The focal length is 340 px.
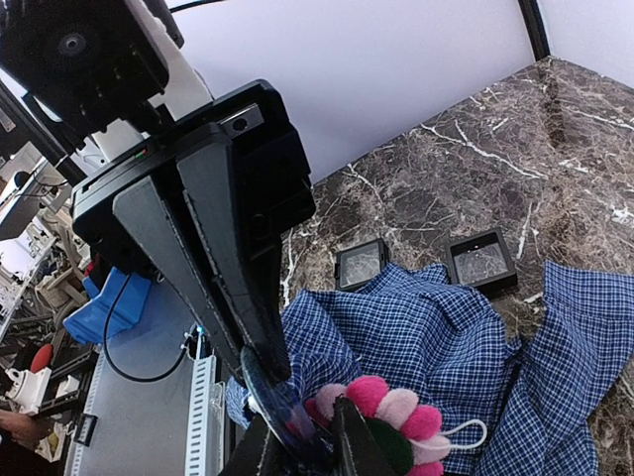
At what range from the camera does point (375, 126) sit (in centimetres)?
63.6

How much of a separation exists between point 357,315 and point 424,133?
0.424 meters

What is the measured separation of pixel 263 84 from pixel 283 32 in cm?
48.8

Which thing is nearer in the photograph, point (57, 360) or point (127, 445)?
point (127, 445)

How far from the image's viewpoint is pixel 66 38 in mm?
57

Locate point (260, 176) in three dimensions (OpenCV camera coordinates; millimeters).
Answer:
(-20, -26, 138)

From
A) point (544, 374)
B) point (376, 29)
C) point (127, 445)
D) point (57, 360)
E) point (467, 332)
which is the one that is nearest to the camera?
point (544, 374)

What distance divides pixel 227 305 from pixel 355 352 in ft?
0.630

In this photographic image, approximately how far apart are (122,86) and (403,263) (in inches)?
15.03

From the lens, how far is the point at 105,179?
0.118 meters

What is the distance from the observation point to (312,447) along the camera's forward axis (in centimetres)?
7.6

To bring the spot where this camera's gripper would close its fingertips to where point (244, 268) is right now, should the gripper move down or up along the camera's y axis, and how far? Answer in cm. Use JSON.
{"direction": "up", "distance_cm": 4.4}

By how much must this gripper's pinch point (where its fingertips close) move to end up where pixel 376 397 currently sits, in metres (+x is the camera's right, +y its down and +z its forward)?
(0.026, 0.009, 0.027)

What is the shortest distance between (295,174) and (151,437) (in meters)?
0.497

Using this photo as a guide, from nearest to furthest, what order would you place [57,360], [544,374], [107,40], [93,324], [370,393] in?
[107,40] < [370,393] < [544,374] < [93,324] < [57,360]

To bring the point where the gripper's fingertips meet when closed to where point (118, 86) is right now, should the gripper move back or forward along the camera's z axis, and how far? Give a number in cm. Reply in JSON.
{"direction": "back", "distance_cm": 1.8}

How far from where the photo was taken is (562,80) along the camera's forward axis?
0.451 m

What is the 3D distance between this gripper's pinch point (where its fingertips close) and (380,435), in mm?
25

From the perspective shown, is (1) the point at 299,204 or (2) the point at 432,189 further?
(2) the point at 432,189

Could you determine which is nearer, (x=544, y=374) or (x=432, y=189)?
(x=544, y=374)

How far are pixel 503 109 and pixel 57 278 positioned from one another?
2733 mm

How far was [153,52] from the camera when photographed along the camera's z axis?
0.249ft

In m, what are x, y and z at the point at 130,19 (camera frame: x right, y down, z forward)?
(-0.044, -0.054, 0.064)

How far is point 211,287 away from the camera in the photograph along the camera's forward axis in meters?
0.095

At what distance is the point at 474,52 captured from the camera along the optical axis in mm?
556

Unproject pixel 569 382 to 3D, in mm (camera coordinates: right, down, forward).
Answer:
(200, 110, 191)

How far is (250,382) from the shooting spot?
7.8 centimetres
